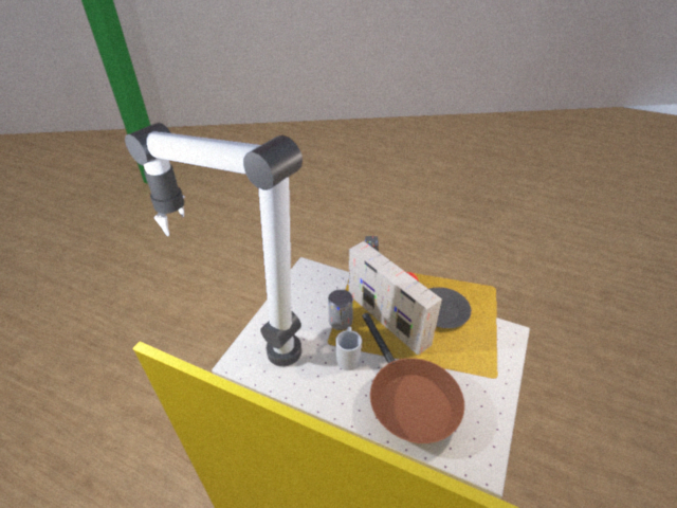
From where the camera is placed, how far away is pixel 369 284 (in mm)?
1310

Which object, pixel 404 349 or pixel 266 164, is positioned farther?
pixel 404 349

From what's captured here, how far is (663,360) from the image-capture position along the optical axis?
223.0 centimetres

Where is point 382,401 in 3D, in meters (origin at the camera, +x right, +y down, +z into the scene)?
(0.116, 0.388, 1.149)

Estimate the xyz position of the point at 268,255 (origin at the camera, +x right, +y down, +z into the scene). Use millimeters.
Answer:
(-157, 4, 975)

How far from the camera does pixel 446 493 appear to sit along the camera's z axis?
723 millimetres

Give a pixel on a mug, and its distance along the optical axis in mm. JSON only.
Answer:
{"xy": [345, 356], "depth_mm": 1182}

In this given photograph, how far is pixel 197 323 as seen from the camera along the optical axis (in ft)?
7.956

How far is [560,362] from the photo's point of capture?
7.292ft

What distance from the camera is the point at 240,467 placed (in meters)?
1.110

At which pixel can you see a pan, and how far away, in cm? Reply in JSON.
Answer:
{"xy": [415, 396], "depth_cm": 116.0}

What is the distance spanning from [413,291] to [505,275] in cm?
173.4

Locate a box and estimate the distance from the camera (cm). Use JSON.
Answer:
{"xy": [394, 297], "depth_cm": 123.5}

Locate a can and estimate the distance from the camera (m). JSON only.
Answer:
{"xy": [340, 309], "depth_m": 1.268}

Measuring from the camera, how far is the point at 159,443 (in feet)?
6.274

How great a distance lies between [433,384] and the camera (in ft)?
3.893

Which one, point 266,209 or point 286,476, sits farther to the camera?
point 286,476

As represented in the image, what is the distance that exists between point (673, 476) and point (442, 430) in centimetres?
141.1

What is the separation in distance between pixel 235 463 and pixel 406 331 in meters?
0.571

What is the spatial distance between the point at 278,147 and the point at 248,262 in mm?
2061
